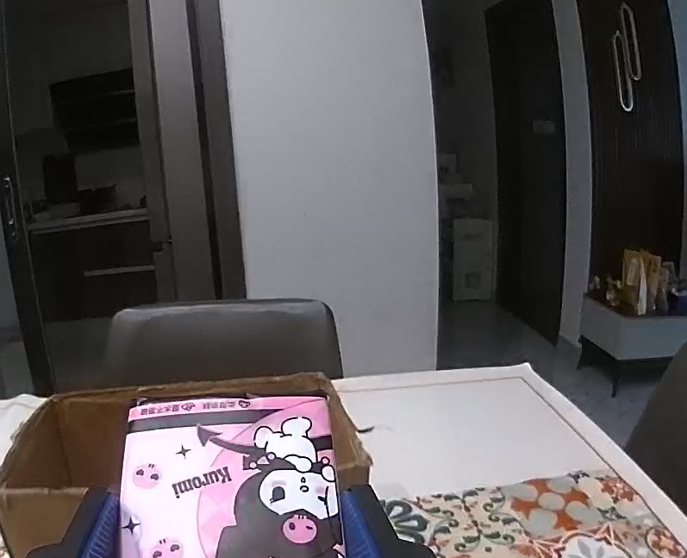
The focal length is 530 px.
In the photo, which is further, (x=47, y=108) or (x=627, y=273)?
(x=47, y=108)

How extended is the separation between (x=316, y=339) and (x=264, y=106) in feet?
2.922

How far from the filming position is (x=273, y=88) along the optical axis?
1436mm

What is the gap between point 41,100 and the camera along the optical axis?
3146 millimetres

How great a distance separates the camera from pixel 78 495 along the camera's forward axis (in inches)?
9.84

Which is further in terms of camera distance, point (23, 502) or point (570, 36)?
point (570, 36)

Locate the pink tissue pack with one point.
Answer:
[231, 539]

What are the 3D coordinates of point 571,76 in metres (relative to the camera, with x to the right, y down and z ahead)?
(1.229, -1.071, 2.466)

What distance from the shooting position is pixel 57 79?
313.5 cm

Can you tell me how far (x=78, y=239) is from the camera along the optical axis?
3.208 metres

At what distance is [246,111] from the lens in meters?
1.439

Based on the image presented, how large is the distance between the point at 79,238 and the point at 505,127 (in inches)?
115.69

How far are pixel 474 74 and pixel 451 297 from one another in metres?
1.590

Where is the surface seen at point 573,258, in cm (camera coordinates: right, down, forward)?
(124.9, -14.5, 268.7)

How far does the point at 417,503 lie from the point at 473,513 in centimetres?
5.7

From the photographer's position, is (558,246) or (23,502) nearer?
(23,502)

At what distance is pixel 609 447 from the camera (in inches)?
21.98

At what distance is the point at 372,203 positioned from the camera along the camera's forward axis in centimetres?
154.4
